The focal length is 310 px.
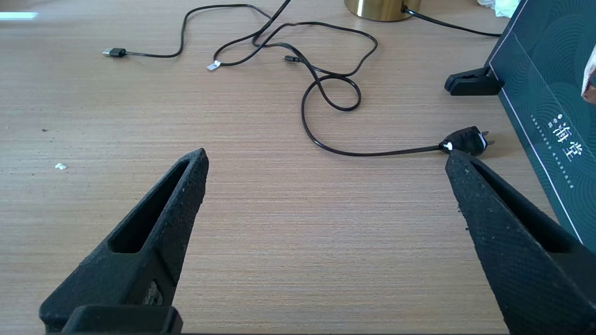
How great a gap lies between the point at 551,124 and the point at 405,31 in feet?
0.79

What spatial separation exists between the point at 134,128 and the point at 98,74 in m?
0.12

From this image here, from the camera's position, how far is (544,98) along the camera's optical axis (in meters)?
0.31

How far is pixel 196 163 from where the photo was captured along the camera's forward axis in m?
0.10

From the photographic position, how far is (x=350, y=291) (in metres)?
0.27

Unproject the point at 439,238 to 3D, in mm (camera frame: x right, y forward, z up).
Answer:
(133, 291, -67)

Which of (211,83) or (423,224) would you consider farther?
(211,83)

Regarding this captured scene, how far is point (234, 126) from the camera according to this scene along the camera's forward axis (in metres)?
0.37

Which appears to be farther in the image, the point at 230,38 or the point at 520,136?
the point at 230,38

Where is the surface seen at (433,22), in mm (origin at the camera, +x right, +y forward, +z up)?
(204, 463, 218)

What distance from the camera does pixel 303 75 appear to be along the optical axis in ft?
1.35

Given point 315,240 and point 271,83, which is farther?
point 271,83

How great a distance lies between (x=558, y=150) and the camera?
0.971ft

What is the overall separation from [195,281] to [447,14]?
510 millimetres

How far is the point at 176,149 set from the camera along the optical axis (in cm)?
34.8

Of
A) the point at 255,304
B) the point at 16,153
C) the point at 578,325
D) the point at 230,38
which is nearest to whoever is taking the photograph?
the point at 578,325

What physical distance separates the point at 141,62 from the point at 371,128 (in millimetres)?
324

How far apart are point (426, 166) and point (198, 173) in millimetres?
284

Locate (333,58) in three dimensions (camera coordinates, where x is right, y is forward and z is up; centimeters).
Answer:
(4.8, 43.0, 15.0)

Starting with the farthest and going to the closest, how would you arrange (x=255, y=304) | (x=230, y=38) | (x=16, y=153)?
(x=230, y=38), (x=16, y=153), (x=255, y=304)

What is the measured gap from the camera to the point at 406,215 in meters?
0.30

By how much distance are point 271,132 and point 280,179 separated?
0.06 m

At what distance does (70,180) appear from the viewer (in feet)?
1.08
